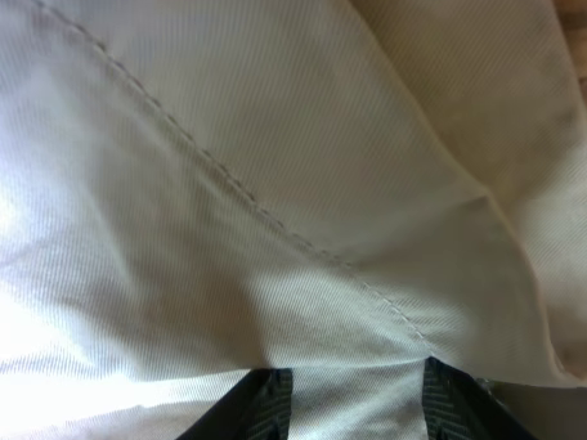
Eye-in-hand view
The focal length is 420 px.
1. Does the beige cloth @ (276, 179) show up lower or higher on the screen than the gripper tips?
higher
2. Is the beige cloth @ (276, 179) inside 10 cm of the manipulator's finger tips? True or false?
true
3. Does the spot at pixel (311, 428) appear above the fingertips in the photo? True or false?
false
